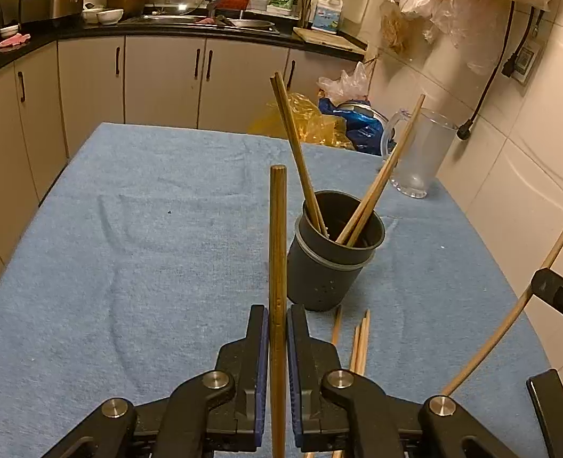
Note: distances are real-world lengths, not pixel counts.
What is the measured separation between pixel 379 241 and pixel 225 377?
0.229m

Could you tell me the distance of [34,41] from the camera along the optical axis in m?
0.889

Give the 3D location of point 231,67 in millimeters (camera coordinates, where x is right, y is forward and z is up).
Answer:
(-220, 1308, 710)

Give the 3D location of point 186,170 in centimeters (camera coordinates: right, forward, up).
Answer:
(-14.4, 47.8, 9.0)

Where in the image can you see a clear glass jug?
[419, 155]

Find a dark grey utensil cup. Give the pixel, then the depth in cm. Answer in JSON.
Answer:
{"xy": [334, 267], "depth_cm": 28.5}

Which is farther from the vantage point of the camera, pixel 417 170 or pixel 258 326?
pixel 417 170

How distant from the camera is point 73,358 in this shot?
0.235m

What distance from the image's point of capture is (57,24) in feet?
3.264

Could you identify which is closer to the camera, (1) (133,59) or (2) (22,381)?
(2) (22,381)

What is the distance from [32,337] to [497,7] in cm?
98.4

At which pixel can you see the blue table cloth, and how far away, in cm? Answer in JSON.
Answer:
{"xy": [153, 259], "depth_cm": 34.1}

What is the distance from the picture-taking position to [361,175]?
580 millimetres

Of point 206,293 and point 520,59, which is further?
point 520,59

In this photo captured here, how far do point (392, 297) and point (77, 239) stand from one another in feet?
1.261

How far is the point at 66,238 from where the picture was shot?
32.8 cm

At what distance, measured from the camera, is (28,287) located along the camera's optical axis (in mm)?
267

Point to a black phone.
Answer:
(555, 424)

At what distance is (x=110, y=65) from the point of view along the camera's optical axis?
3.936 feet

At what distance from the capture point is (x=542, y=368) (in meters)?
0.323

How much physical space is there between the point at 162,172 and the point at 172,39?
106.2 cm
